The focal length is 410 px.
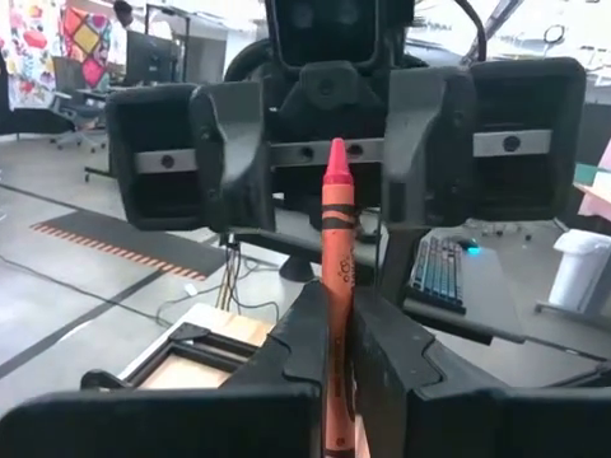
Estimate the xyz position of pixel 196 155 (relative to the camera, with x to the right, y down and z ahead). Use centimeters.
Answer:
(-4.3, -2.9, 16.3)

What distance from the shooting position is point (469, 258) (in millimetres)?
1324

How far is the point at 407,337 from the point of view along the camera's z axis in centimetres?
7.5

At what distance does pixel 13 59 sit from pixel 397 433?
20.162ft

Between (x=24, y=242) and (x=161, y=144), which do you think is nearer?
(x=161, y=144)

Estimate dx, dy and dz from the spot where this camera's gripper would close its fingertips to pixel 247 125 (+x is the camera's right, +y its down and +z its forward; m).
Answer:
(-0.030, -0.057, 0.039)

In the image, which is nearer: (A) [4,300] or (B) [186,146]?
(B) [186,146]

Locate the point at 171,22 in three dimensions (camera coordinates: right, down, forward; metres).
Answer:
(-1.573, -2.419, 4.800)

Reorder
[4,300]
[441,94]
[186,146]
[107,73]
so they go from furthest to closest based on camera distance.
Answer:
[107,73], [4,300], [186,146], [441,94]

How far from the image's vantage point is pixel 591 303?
10.395 feet

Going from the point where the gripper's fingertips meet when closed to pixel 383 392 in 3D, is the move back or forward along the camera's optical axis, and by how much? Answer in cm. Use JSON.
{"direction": "back", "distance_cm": 3.9}

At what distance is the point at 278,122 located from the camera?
0.174m

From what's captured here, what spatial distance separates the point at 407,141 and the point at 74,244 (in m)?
3.249

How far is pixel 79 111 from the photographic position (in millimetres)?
5309

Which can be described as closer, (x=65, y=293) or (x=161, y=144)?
(x=161, y=144)

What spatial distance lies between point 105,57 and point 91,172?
1.860 m

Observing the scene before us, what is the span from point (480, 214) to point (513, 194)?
0.016 metres

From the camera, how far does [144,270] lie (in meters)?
2.745

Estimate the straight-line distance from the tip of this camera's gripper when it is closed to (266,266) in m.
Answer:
3.041

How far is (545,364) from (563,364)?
0.136 m

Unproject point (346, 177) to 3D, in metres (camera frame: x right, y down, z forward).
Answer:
(0.011, -0.013, 0.107)

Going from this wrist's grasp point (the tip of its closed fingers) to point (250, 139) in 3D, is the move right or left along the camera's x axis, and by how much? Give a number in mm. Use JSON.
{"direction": "left", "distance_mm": 28}

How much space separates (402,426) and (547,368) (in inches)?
115.78

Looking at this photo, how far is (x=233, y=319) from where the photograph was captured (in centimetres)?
89.0

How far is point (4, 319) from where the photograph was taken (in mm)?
2048

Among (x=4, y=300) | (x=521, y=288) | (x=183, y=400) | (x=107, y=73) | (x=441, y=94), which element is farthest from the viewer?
(x=107, y=73)

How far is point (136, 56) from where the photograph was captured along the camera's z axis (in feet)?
13.286
